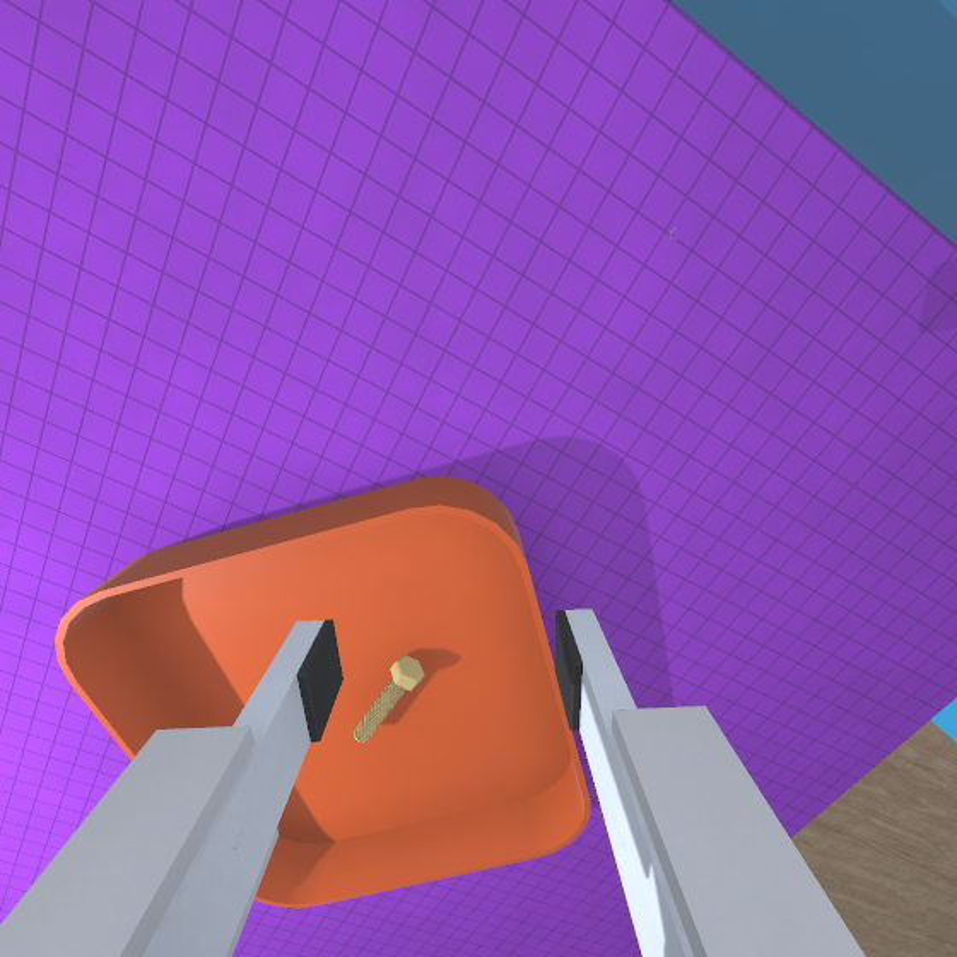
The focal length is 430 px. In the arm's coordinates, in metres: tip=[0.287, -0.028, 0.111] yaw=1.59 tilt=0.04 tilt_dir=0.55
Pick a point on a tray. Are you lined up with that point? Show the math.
Tray: at (387, 600)
Going straight down, the gripper lands at: (452, 511)
Offset right in the picture ≈ -0.045 m
Offset up in the picture ≈ -0.075 m
Picture right, in the arm's axes = (cos(yaw), sin(yaw)) = (cos(1.59), sin(1.59)) = (-0.019, 1.000)
Picture up, in the arm's axes = (-sin(yaw), cos(yaw)) = (-1.000, -0.019)
Move = offset right * picture right + offset up * picture up = -0.045 * (-0.019, 1.000) + (-0.075) * (-1.000, -0.019) = (0.076, -0.044) m
Goal = tip + move = (0.287, -0.028) + (0.076, -0.044) = (0.363, -0.072) m
Length of the move = sqrt(0.076^2 + (-0.044)^2) = 0.088 m
Lined up (within 0.02 m)? 0.088 >= 0.02, so no
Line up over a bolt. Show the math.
Bolt: at (402, 681)
Going straight down, the gripper lands at: (452, 511)
Offset right in the picture ≈ -0.038 m
Offset up in the picture ≈ -0.121 m
Picture right, in the arm's axes = (cos(yaw), sin(yaw)) = (cos(1.59), sin(1.59)) = (-0.019, 1.000)
Picture up, in the arm's axes = (-sin(yaw), cos(yaw)) = (-1.000, -0.019)
Move = offset right * picture right + offset up * picture up = -0.038 * (-0.019, 1.000) + (-0.121) * (-1.000, -0.019) = (0.122, -0.036) m
Goal = tip + move = (0.287, -0.028) + (0.122, -0.036) = (0.409, -0.064) m
Length of the move = sqrt(0.122^2 + (-0.036)^2) = 0.127 m
Lined up before moving (within 0.02 m)? 0.127 >= 0.02, so no
